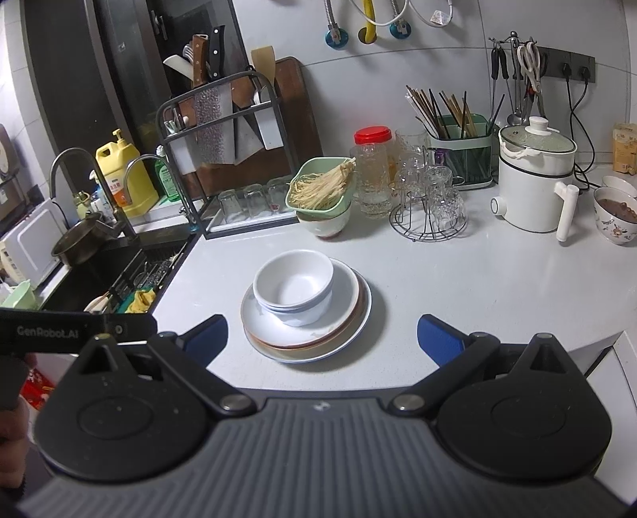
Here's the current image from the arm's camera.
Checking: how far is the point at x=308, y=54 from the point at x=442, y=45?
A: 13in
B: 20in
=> A
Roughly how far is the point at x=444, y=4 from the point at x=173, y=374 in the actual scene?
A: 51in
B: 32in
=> B
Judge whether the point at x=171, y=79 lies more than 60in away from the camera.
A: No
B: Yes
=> A
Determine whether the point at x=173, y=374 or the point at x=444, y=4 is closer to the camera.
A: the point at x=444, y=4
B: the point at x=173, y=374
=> B
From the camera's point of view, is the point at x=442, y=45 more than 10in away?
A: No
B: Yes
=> B
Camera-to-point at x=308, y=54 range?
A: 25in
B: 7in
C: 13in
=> A
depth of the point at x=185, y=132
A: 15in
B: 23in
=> B
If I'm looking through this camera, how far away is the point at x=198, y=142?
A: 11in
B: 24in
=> B
